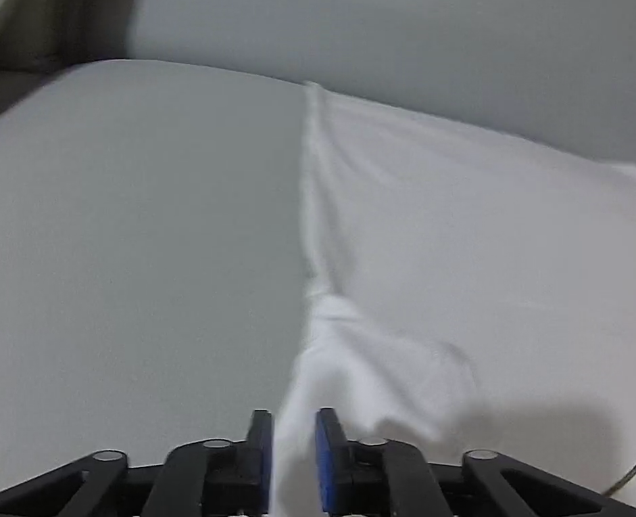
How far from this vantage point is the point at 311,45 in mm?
523

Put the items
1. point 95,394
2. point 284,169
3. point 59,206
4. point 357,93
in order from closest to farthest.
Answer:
point 95,394 < point 59,206 < point 284,169 < point 357,93

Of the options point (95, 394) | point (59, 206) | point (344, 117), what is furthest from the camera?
point (344, 117)

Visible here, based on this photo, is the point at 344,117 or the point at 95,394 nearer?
the point at 95,394

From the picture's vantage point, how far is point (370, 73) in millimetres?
525

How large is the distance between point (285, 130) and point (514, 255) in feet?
0.714

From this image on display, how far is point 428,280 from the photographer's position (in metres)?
0.322

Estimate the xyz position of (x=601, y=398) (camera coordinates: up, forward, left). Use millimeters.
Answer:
(-83, 269, -177)

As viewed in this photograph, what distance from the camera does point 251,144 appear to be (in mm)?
409

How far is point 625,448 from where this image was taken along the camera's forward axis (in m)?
0.240

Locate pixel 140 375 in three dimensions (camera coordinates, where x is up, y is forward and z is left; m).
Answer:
(-0.056, 0.232, 0.087)

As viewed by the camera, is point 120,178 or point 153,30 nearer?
point 120,178

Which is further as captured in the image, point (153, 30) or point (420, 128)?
point (153, 30)

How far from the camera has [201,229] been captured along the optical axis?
0.326m

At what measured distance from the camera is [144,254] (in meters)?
0.301

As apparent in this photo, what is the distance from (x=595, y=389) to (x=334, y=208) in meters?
0.216

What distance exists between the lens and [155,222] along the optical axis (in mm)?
324

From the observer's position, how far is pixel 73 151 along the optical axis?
0.377 metres

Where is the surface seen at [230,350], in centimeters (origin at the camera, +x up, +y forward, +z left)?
(-4.6, 24.9, 4.4)

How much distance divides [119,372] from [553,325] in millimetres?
268

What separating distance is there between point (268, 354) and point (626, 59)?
1.706ft

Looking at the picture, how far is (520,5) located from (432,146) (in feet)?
0.702

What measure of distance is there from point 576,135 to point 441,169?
0.217 metres
